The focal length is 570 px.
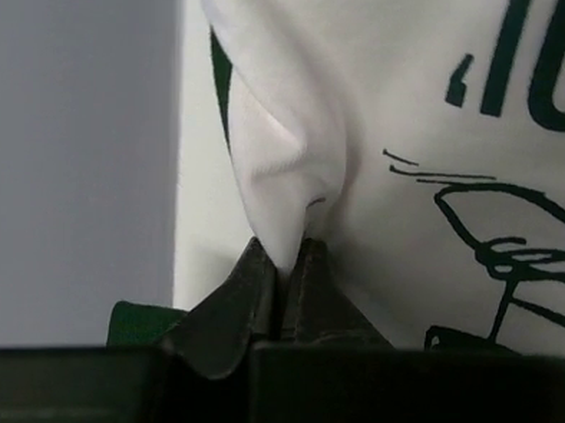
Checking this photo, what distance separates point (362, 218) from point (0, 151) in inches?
5.19

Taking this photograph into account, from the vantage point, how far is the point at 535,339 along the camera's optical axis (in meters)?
0.120

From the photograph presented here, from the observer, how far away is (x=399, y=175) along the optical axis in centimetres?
13.2

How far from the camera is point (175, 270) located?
20.7cm

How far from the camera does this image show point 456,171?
0.122 metres

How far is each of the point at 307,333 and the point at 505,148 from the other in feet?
0.197

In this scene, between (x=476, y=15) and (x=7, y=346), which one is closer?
(x=476, y=15)

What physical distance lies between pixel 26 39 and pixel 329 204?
0.125 meters

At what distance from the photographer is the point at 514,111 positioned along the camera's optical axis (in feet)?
0.363

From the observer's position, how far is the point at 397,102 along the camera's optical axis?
0.418ft

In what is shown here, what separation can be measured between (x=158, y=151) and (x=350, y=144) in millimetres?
90

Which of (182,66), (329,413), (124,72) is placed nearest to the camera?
(329,413)

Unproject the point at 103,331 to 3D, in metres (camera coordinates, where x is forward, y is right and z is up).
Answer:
(0.259, -0.080, -0.054)

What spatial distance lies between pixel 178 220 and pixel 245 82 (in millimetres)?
80

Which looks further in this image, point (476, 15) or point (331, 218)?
point (331, 218)

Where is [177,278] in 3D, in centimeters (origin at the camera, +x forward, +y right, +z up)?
(20.7, -3.8, -2.4)

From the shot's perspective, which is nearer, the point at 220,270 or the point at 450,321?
the point at 450,321

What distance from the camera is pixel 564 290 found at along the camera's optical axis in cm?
11.4

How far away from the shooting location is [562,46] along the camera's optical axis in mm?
101

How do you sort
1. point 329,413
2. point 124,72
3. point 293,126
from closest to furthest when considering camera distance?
point 329,413 < point 293,126 < point 124,72

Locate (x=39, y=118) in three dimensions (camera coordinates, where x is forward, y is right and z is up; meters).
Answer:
(0.205, -0.087, 0.034)

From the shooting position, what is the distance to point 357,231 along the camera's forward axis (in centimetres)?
14.3

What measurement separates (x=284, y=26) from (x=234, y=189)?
0.207ft
